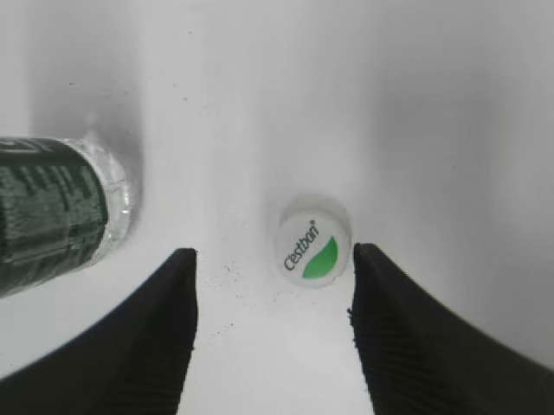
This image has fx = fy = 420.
Say the move that gets the fingers lined up with the bottle near 67,203. Reply in plain English. 7.2 centimeters left and 0.7 centimeters up, then it's aligned.
Along the gripper's pointing direction, would the bottle near 67,203 lie beyond a 1.8 centimeters advance? Write 1 for yes and 0 for no. 1
